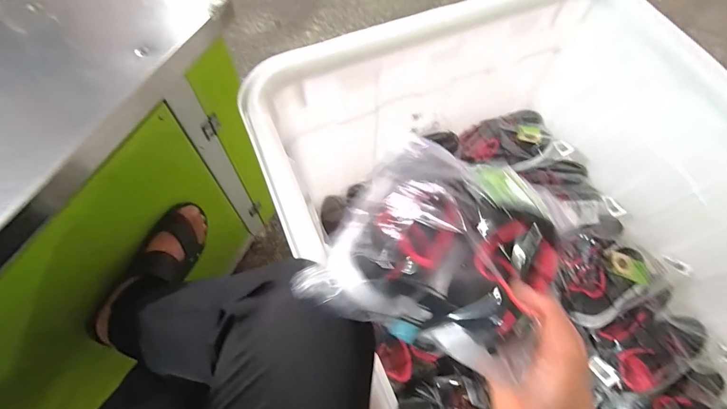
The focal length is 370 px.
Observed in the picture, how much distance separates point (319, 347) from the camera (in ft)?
1.026

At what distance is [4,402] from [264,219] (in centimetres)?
68.4

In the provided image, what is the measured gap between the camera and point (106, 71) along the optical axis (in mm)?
482

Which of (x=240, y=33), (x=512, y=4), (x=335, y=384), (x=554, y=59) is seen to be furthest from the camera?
(x=240, y=33)

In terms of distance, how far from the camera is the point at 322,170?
748 millimetres

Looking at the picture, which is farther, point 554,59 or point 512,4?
point 554,59

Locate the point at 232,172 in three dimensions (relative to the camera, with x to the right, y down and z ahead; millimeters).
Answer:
(-287, -70, 804)

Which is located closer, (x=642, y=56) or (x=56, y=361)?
(x=56, y=361)

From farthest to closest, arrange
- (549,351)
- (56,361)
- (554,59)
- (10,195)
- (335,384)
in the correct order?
(554,59) → (56,361) → (10,195) → (335,384) → (549,351)

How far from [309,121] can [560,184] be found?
564 millimetres

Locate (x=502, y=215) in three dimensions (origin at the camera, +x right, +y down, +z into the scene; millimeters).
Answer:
(118, 9, 311)

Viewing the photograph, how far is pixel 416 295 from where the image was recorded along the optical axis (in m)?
0.290

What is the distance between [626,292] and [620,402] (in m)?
0.202

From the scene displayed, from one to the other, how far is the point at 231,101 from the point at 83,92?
0.326m

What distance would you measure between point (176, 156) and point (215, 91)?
0.196 m

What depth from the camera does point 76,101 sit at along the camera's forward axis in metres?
0.462

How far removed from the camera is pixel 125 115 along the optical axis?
46.0 cm

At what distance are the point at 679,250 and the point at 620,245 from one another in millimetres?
100

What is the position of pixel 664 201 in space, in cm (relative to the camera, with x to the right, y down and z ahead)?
(60.2, -0.5, 73.4)

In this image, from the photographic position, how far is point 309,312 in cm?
30.3

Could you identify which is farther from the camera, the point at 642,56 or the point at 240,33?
the point at 240,33

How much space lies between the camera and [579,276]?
0.717 m

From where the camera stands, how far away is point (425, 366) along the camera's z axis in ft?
2.297
